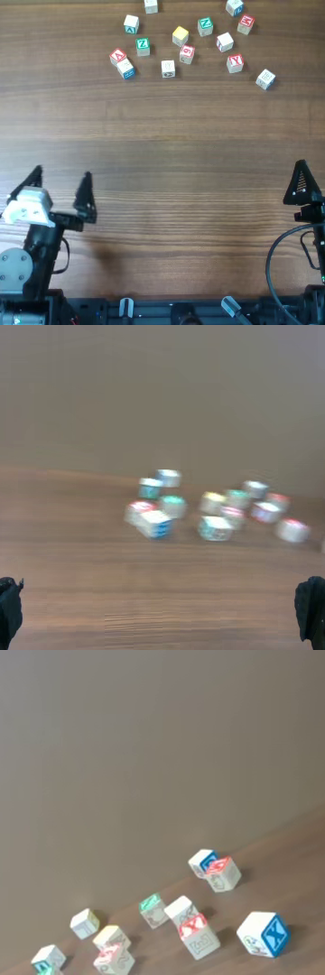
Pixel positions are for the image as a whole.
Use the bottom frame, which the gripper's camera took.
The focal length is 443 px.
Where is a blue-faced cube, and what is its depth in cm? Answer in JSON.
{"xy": [264, 933], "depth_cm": 39.0}
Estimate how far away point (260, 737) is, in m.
0.567
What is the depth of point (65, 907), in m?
0.685
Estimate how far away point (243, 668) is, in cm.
52.9
